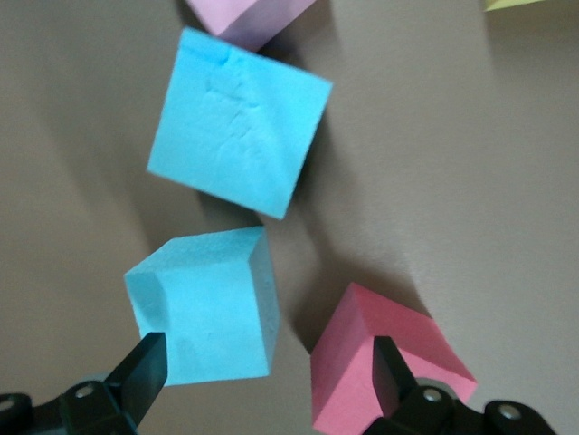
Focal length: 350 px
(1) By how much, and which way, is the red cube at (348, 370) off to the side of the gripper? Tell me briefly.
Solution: About 3.7 centimeters to the right, I think.
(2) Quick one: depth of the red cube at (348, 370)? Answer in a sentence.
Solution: That's 16.5 centimeters.
